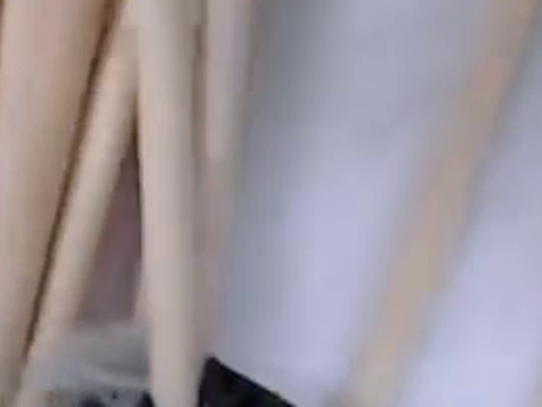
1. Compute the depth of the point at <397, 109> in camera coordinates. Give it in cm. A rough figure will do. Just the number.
14
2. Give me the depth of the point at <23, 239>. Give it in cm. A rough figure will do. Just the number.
14
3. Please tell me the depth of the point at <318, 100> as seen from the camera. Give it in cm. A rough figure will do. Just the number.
14
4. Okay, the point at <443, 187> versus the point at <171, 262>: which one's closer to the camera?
point at <171, 262>
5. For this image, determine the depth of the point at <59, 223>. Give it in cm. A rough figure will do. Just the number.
14
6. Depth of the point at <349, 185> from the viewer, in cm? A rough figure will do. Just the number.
15
